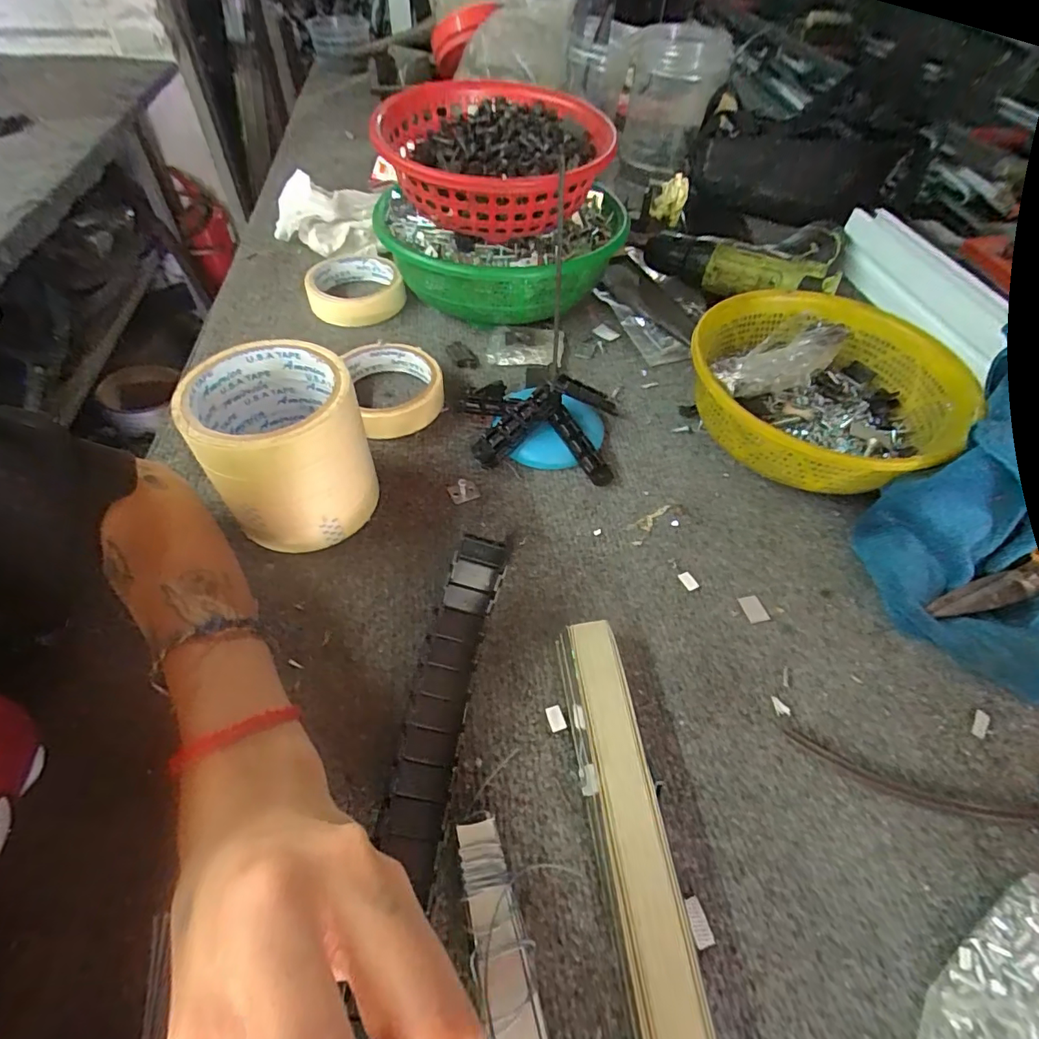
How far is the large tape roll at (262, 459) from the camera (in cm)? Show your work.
Opposite edges: (228, 348), (349, 538)
True span: about 13.9 cm
Span in pixels = sqrt((349 - 228)^2 + (538 - 348)^2) = 225 px
Focal length: about 510 px
Distance from the camera = focal length * true span / span in pixels = 510 * 13.9 / 225 = 31.5 cm
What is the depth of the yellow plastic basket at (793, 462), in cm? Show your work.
Opposite edges: (690, 352), (982, 411)
True span: about 22.9 cm
Span in pixels = sqrt((982 - 690)^2 + (411 - 352)^2) = 298 px
Distance from the camera = focal length * true span / span in pixels = 510 * 22.9 / 298 = 39.2 cm
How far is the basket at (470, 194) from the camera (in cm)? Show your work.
Opposite edges: (369, 141), (617, 141)
True span: about 21.0 cm
Span in pixels = 617 - 369 = 248 px
Distance from the camera = focal length * true span / span in pixels = 510 * 21.0 / 248 = 43.2 cm
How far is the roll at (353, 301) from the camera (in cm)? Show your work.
Opposite edges: (304, 291), (406, 291)
True span: about 10.0 cm
Span in pixels = 406 - 304 = 102 px
Distance from the camera = focal length * true span / span in pixels = 510 * 10.0 / 102 = 50.0 cm
